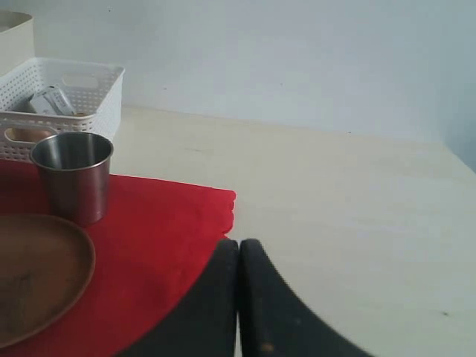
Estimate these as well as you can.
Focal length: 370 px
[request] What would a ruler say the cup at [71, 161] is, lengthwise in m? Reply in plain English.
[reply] Lengthwise, the cup at [71, 161] comes in at around 0.093 metres.
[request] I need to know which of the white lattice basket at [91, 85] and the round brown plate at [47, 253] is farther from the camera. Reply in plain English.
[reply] Looking at the white lattice basket at [91, 85] and the round brown plate at [47, 253], the one further back is the white lattice basket.
